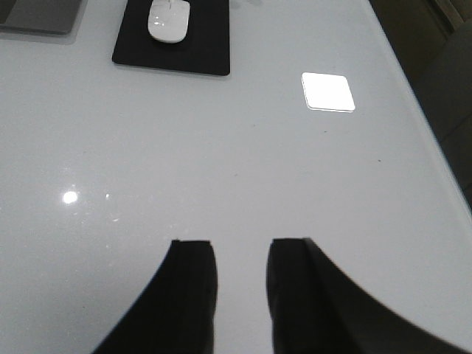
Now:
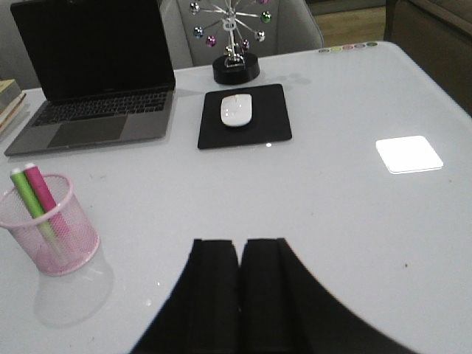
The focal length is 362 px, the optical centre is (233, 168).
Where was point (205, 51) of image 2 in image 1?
out of view
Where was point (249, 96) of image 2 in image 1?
[187, 5]
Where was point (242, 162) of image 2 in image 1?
[165, 93]
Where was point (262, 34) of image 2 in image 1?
out of view
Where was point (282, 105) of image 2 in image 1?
[225, 27]
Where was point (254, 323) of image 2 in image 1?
on the gripper
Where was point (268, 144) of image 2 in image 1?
[201, 77]
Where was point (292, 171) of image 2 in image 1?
[222, 117]
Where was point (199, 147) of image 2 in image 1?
[114, 60]
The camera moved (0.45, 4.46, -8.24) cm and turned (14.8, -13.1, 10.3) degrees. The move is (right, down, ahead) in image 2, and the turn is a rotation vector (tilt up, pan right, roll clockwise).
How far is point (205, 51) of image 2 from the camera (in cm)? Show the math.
Match in image 1: out of view, so can't triangulate
Estimated depth ≈ 102.5 cm
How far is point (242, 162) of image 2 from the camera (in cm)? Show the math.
Match in image 1: (165, 93)
Lens distortion: small
Without the rotation = (165, 93) rotated by (-14.8, 13.1, -10.3) degrees = (245, 193)
Disparity in y = 193 − 162 = 31 px
Pixels from centre = 193 − 168 = 25 px
Depth = (focal length × move down − pixels from centre × move ahead) ÷ disparity = (362 × 4.46 − 25 × (-8.24)) ÷ 31 = (1614.52 − (-206)) ÷ 31 = 1820.52 ÷ 31 = 58.7 cm
